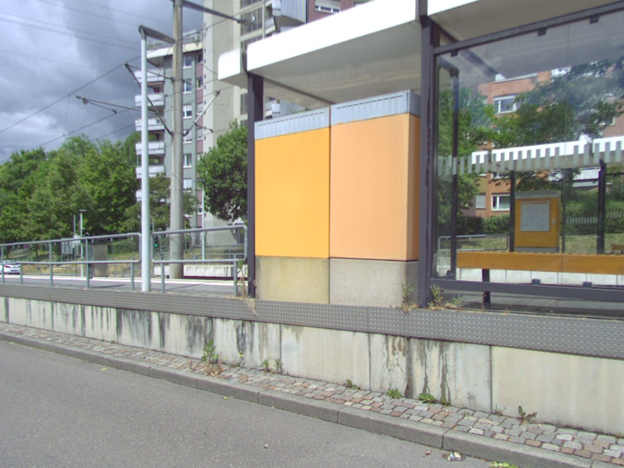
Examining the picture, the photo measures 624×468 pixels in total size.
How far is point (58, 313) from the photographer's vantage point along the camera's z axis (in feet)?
29.7

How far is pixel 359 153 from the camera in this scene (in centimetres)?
493

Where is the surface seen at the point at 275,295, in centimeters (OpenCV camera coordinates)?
(-42, 70, 565)

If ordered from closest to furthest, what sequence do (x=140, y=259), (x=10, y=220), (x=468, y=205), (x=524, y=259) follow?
(x=524, y=259) < (x=468, y=205) < (x=140, y=259) < (x=10, y=220)

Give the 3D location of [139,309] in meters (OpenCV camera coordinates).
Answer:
(-2.62, 1.12, 7.37)

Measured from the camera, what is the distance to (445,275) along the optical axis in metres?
4.45

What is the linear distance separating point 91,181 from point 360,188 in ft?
206

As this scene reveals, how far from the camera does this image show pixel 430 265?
455 cm

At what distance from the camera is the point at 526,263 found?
421 centimetres

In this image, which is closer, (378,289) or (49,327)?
(378,289)

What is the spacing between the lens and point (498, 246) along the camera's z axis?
447 cm

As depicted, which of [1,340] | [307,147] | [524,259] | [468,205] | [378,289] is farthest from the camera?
[1,340]

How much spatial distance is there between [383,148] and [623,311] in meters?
2.39

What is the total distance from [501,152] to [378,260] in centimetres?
144

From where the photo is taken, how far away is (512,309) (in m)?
4.12

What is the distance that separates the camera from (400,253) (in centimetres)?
468

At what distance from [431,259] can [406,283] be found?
0.31 m

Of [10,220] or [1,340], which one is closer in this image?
[1,340]

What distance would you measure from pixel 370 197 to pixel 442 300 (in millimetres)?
1176

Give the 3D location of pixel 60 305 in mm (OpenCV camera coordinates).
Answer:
(-4657, 1295, 8947)

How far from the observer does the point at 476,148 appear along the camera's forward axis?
171 inches

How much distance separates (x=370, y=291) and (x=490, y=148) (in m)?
1.67

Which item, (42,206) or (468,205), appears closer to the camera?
(468,205)
